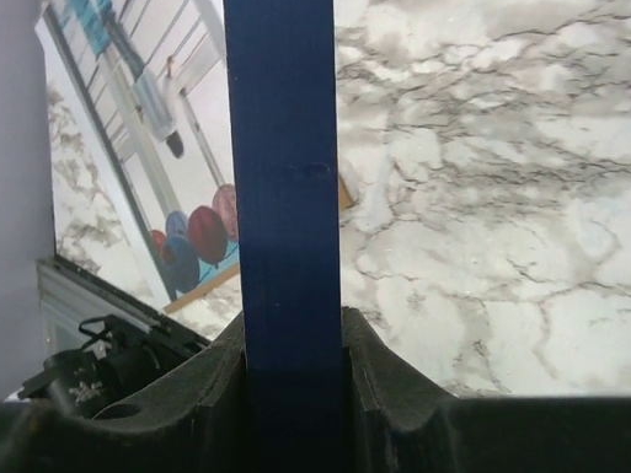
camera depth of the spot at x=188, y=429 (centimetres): 6.1
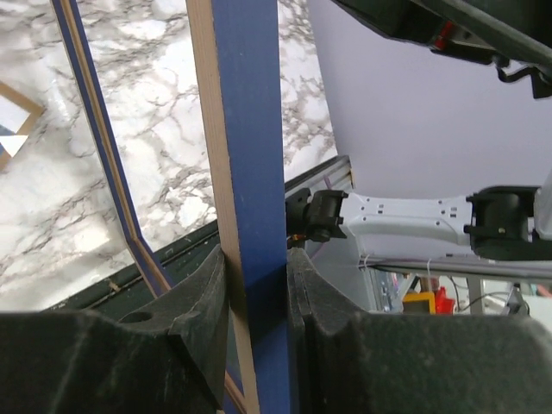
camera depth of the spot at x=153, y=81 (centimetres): 47.0
